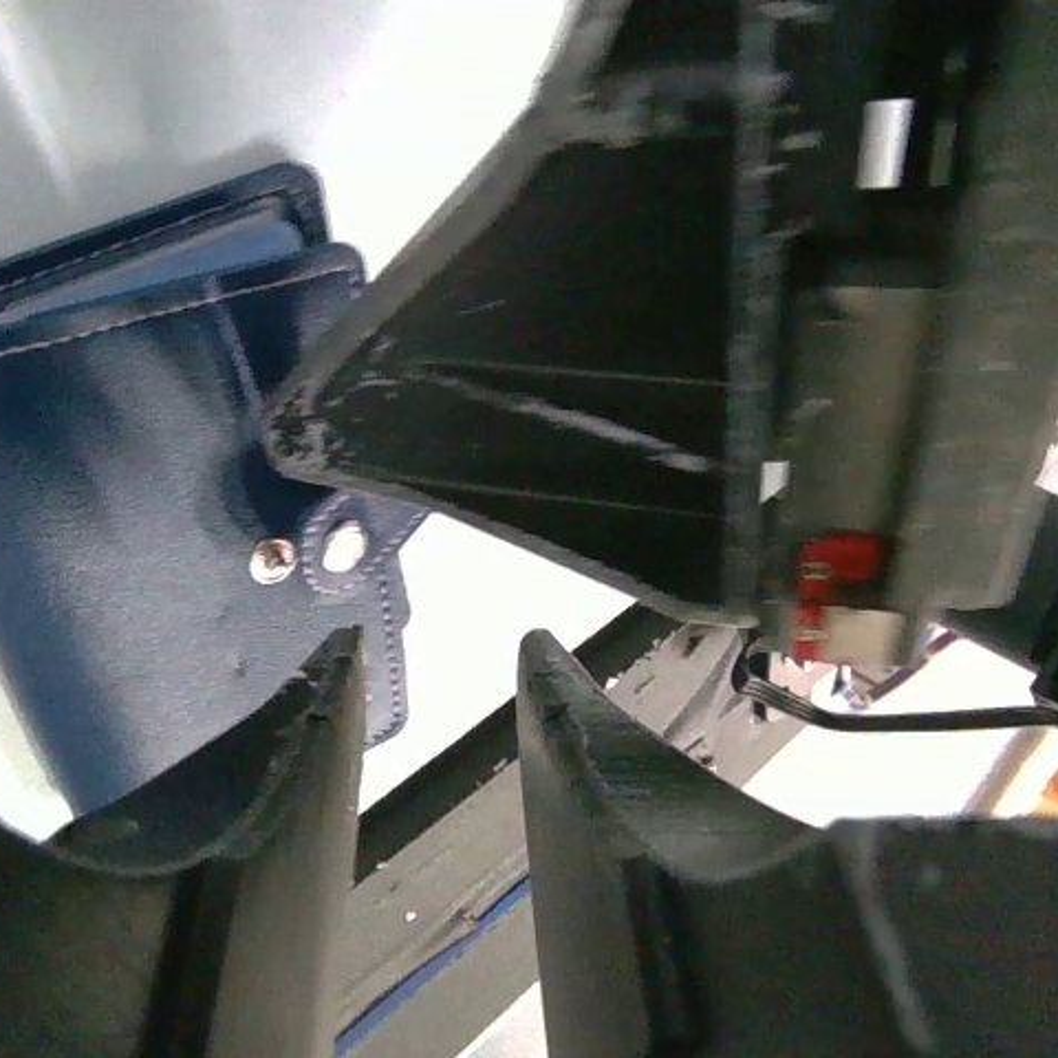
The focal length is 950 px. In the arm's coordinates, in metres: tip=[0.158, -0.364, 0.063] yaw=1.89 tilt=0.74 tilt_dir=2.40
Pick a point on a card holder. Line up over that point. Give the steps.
Card holder: pixel (76, 369)
Going straight down, the gripper lands at: (309, 550)
Gap right in the picture ≈ -0.034 m
Gap up in the picture ≈ 0.044 m
Picture right, in the arm's axes = (cos(yaw), sin(yaw)) = (cos(1.89), sin(1.89)) = (-0.314, 0.949)
Picture up, in the arm's axes = (-sin(yaw), cos(yaw)) = (-0.949, -0.314)
Move = gap right × picture right + gap up × picture up = -0.034 × (-0.314, 0.949) + 0.044 × (-0.949, -0.314) = (-0.031, -0.046) m
Goal = tip + move = (0.158, -0.364) + (-0.031, -0.046) = (0.127, -0.410) m
Distance to move = √((-0.031)² + (-0.046)²) = 0.055 m
Lined up to begin with (within 0.02 m)? 0.055 ≥ 0.02, so no
